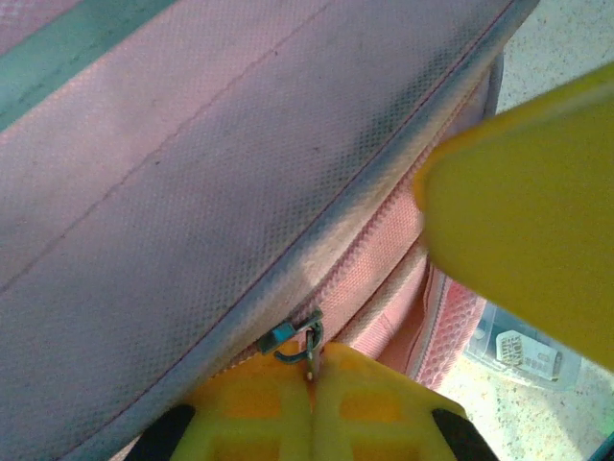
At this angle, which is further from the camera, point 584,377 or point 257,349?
point 584,377

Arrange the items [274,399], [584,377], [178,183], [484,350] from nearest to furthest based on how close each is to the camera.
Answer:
[274,399] → [178,183] → [484,350] → [584,377]

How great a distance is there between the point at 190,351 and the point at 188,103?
0.065 m

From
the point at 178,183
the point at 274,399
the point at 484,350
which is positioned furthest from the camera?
the point at 484,350

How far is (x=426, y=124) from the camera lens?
0.082 meters

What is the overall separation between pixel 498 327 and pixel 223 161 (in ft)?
0.757

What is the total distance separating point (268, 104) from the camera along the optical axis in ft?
0.316

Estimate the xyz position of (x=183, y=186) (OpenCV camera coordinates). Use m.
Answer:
(-0.028, -0.010, 0.086)

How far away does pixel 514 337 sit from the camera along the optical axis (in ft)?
0.817

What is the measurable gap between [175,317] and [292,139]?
0.158ft

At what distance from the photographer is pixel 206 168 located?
0.290 feet

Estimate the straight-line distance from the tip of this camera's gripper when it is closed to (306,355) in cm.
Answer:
1.8

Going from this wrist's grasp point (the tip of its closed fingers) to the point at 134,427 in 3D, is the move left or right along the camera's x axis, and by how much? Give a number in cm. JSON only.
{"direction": "left", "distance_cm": 2.9}

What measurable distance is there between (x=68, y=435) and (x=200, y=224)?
44 mm

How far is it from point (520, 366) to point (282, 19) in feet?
0.845

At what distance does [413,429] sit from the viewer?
57mm

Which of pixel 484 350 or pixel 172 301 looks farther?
pixel 484 350

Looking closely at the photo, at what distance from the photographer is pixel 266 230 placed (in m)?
0.079

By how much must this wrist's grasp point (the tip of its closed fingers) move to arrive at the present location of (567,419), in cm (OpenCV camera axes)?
(20.7, 11.7, 20.3)

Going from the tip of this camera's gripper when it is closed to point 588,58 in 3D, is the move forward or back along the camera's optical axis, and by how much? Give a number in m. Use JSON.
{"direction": "forward", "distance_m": 0.246}

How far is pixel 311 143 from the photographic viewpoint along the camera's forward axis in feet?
0.291

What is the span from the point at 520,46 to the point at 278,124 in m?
0.297

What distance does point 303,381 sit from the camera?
7.1 centimetres

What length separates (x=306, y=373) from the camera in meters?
0.075

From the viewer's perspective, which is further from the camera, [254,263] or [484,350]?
[484,350]

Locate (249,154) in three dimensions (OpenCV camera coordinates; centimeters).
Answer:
(-1.4, -1.8, 8.9)

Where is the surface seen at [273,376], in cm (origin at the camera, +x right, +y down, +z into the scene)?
(-0.6, 2.9, 7.3)
